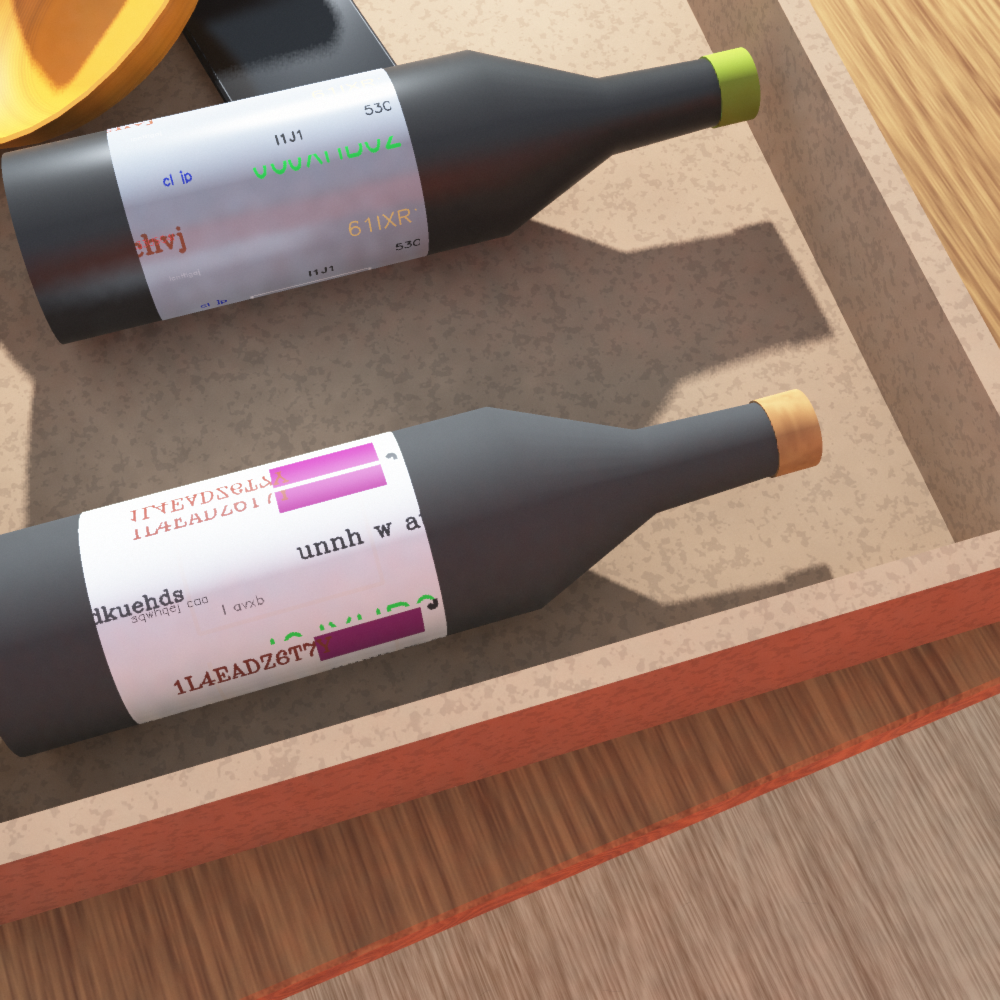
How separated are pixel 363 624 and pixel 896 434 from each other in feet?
0.785

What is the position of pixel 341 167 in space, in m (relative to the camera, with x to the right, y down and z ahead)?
(-0.060, -0.126, 0.507)

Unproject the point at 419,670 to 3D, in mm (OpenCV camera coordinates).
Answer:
(-30, 64, 500)

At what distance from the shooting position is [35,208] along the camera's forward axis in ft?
1.611

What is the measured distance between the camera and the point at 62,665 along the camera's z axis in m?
0.428

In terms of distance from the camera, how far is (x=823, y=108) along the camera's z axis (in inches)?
21.12

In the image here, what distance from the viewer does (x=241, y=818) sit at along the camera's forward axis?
0.433 meters

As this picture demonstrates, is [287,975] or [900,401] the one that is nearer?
[287,975]

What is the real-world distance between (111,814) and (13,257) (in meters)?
0.279

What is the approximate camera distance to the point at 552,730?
17.91 inches

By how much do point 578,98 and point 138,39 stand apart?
0.174 meters

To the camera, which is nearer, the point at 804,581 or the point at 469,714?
the point at 469,714

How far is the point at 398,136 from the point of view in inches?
20.08

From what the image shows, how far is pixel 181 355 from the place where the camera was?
1.827 feet

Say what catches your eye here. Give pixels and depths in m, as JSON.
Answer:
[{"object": "bottle", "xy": [332, 178], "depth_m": 0.507}]

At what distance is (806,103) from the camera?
0.550m

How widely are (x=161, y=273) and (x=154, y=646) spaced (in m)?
0.153

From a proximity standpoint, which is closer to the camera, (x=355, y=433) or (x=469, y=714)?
(x=469, y=714)
